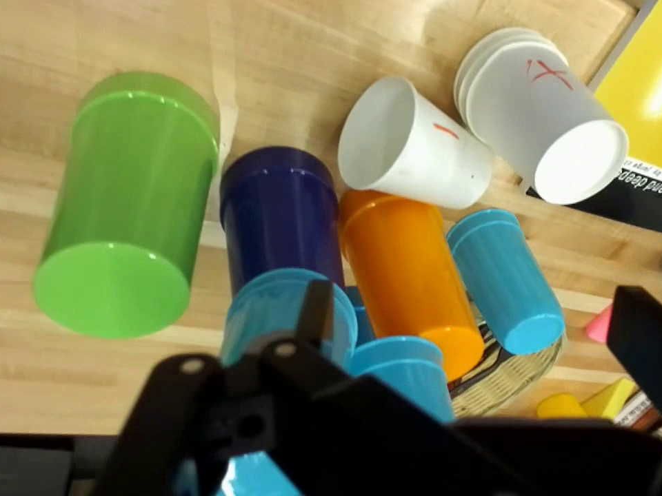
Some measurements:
At its longest, the white cup at pixel [411, 156] measures roughly 0.109 metres.
Measured across, the white cup at pixel [411, 156] comes to 0.065 metres.
In this photo, of the blue cup at pixel [506, 284] and the white cup at pixel [411, 156], the one closer to the camera is the white cup.
The distance of the blue cup at pixel [506, 284] from the white cup at pixel [411, 156] is about 0.153 metres.
